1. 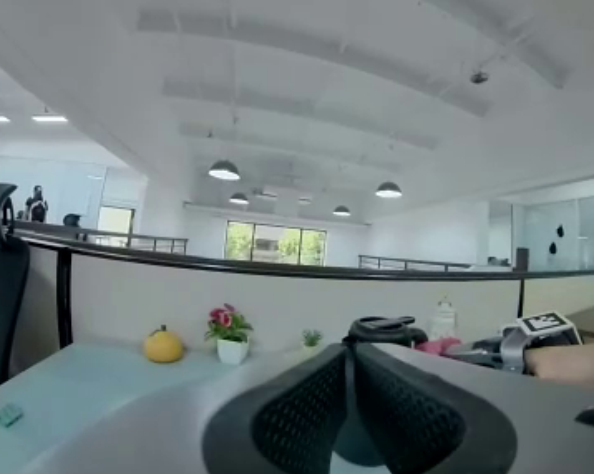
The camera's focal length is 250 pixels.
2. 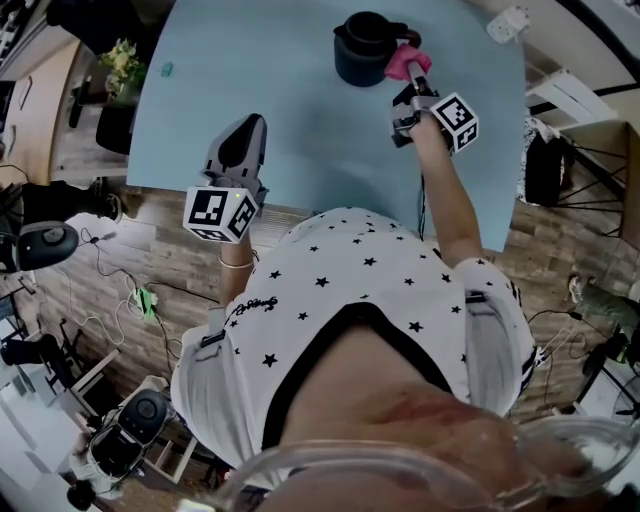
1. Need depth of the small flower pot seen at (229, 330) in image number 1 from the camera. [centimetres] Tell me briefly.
It's roughly 63.9 cm from the lens.
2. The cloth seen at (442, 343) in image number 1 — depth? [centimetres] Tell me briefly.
The depth is 33.9 cm.
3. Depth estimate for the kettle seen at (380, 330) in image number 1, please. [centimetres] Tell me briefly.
I'd estimate 33.2 cm.
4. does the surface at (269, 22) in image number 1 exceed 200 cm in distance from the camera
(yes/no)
yes
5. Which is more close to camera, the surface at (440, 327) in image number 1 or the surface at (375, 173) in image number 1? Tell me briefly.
The surface at (440, 327) in image number 1, it seems.
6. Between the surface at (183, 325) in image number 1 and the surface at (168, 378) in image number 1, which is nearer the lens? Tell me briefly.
The closer one is the surface at (168, 378) in image number 1.
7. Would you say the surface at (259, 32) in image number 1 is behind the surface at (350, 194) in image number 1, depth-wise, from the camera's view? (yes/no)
no
